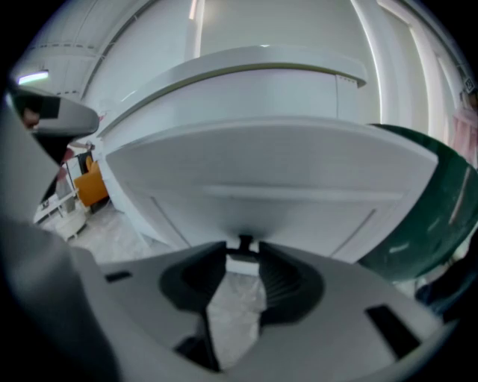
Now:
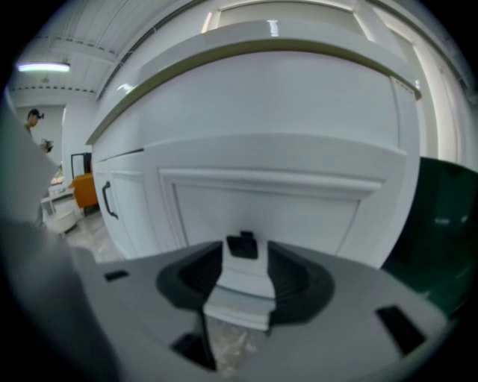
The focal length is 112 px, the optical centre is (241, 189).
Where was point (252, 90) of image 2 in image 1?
[258, 93]
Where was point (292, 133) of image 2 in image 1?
[276, 112]
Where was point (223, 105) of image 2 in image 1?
[244, 100]
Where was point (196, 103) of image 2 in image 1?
[228, 97]
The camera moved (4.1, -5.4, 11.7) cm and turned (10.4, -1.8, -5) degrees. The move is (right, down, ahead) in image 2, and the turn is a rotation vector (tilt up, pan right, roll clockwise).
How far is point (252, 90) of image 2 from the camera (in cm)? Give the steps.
Match in image 1: (258, 93)
Lens distortion: too large to triangulate
Estimated depth ≈ 7.8 cm
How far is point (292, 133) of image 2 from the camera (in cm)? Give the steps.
Match in image 1: (276, 112)
Lens distortion: too large to triangulate
Estimated depth ≈ 7.7 cm
